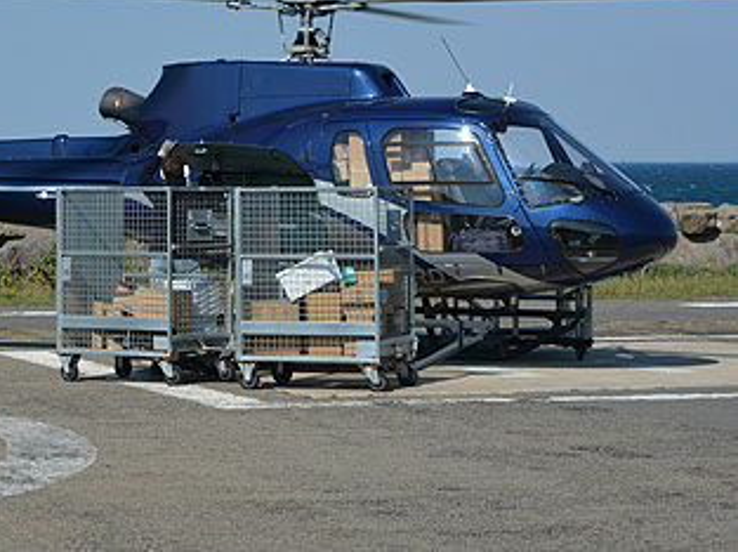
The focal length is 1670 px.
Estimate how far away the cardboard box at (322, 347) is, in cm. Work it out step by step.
Endpoints: (305, 347), (343, 347)
Actual span ~ 32.5 cm
Span in the image = 343 - 305 = 38 px
Depth = focal length * actual span / span in the image = 1670 * 32.5 / 38 = 1428.3 cm
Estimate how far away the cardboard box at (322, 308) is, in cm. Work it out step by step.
Endpoints: (302, 307), (342, 307)
Actual span ~ 34.3 cm
Span in the image = 342 - 302 = 40 px
Depth = focal length * actual span / span in the image = 1670 * 34.3 / 40 = 1432.0 cm
